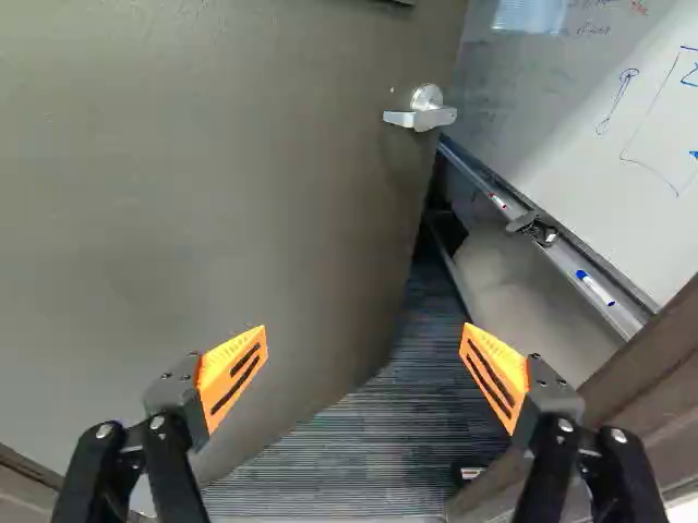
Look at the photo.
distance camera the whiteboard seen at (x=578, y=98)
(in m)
0.726 metres
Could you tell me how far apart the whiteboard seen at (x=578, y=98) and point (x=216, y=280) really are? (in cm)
106.3 centimetres
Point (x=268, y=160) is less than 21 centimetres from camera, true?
no
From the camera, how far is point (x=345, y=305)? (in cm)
77.5 centimetres
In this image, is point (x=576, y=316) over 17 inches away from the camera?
yes
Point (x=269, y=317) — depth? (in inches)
24.9 inches
